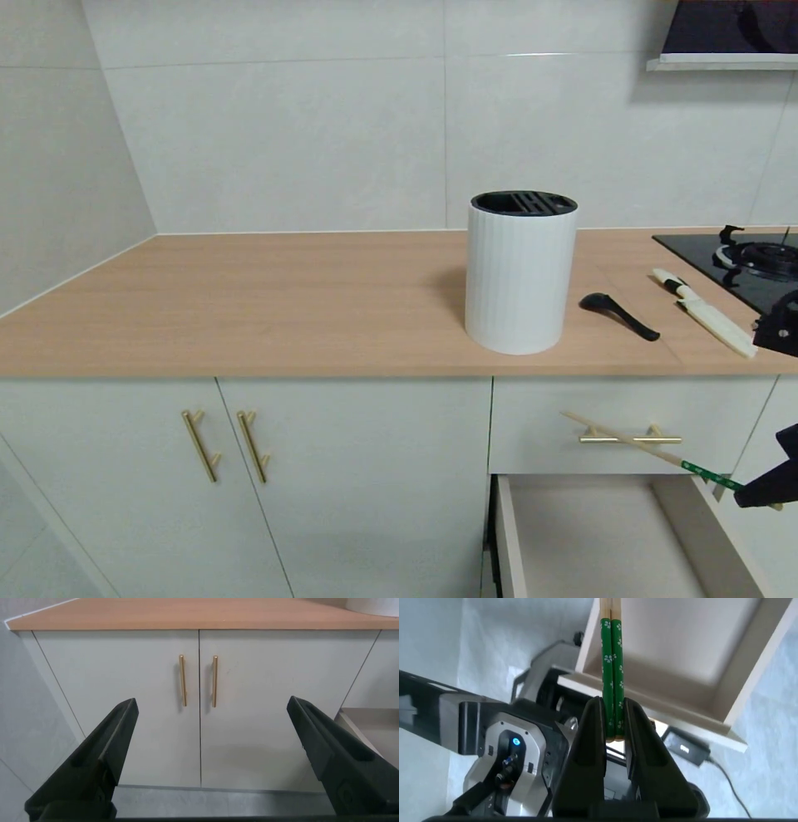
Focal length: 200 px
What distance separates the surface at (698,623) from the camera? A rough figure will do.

approximately 498 mm

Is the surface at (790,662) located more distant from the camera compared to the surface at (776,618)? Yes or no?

yes

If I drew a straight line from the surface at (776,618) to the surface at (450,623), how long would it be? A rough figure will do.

approximately 1313 mm

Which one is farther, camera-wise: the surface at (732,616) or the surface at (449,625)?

the surface at (449,625)

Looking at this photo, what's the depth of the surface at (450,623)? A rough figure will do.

approximately 1050 mm

